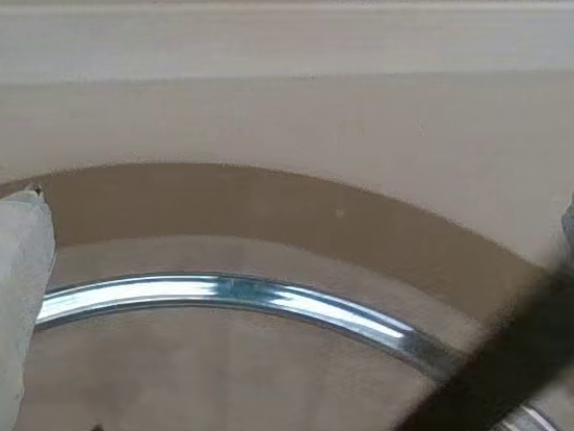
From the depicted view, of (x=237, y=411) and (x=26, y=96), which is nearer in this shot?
(x=237, y=411)

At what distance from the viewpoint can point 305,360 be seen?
0.180 m

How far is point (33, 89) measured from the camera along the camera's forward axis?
228 millimetres

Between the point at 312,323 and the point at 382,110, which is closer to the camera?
the point at 312,323

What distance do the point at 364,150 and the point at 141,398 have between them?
4.42 inches

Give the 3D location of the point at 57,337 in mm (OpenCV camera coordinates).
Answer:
(-60, 32, 173)

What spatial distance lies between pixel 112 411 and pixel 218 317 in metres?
0.038

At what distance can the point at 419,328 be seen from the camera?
187 millimetres

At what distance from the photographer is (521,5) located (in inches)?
9.97

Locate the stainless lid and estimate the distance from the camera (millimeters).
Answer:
(209, 373), 175 millimeters

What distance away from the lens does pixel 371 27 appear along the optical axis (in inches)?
9.62

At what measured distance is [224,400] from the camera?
0.171m

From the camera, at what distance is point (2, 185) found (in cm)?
20.1

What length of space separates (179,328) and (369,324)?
0.052 meters

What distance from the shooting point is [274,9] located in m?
0.232

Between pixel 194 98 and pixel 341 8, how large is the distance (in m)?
0.059

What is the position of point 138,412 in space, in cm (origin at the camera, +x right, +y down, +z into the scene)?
(-3.7, 5.0, 16.6)
